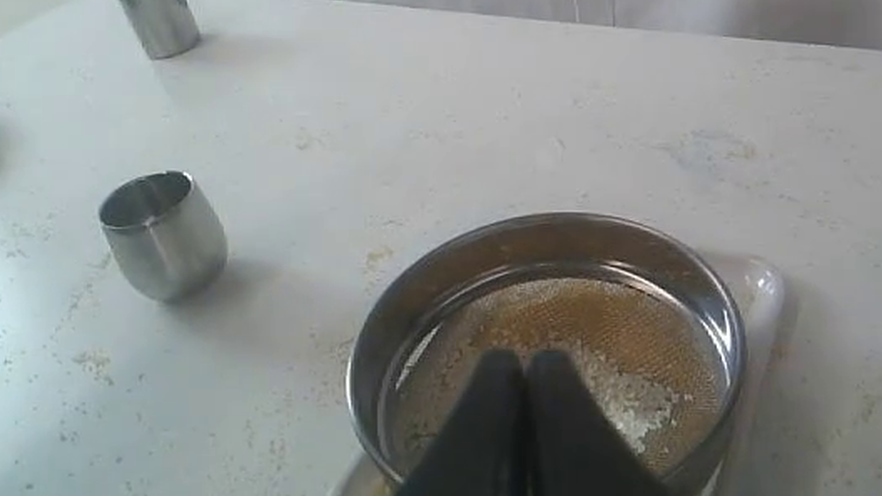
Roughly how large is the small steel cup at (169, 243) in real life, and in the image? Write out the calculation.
Actual size ≈ 8.6 cm
Edge pixels: (137, 179), (193, 291)
Size in pixels = √((193 − 137)² + (291 − 179)²) = 125 px
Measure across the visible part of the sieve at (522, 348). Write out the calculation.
Actual size ≈ 20.7 cm
Edge pixels: (356, 341), (743, 359)
Size in pixels = √((743 − 356)² + (359 − 341)²) = 387 px
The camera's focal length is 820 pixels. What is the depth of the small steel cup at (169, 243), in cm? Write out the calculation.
Depth = focal length × actual size / size in pixels = 820 × 8.6 / 125 = 56.4 cm
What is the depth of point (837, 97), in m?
0.663
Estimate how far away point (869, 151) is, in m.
0.602
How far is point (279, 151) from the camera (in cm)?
74.9
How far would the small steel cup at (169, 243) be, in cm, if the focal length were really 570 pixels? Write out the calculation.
Depth = focal length × actual size / size in pixels = 570 × 8.6 / 125 = 39.2 cm
